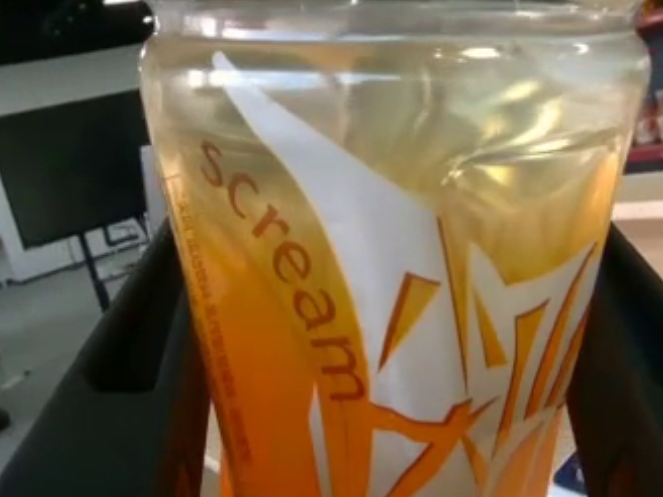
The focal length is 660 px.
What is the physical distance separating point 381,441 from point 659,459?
32 millimetres

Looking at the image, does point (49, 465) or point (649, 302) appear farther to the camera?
point (649, 302)

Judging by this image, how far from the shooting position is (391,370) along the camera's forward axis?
80 mm

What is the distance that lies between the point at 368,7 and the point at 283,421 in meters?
0.05

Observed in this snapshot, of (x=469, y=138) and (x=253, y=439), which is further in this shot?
(x=253, y=439)

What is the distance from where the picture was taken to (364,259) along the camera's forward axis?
0.245 ft

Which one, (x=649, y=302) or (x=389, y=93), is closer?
(x=389, y=93)

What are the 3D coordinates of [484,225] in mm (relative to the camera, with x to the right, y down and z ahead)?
(17, -3, 74)

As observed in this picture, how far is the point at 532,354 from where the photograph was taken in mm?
84

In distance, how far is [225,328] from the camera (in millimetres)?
83

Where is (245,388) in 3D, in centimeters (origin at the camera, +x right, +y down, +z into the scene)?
(-1.1, 1.8, 8.6)

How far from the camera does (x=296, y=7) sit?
70mm

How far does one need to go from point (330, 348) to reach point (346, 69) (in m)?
0.03

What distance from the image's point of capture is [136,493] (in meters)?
0.07

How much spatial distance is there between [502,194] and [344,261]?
1.9cm

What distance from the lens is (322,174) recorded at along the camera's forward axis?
0.07 metres

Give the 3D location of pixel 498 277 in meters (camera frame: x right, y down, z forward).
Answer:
(0.020, 0.003, 0.077)

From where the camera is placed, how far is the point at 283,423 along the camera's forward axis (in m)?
0.09

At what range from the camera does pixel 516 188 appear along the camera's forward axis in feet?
0.25

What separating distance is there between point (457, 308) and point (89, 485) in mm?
44

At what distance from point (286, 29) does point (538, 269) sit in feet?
0.13
